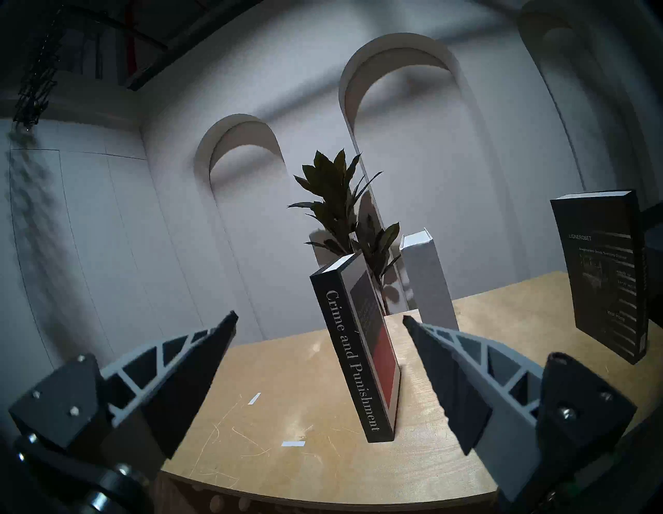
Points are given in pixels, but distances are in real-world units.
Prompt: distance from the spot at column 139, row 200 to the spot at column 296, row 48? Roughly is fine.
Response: 1.7m

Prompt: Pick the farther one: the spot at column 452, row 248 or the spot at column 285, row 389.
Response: the spot at column 452, row 248

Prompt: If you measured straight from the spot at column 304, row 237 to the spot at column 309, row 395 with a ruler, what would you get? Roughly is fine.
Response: 1.5m

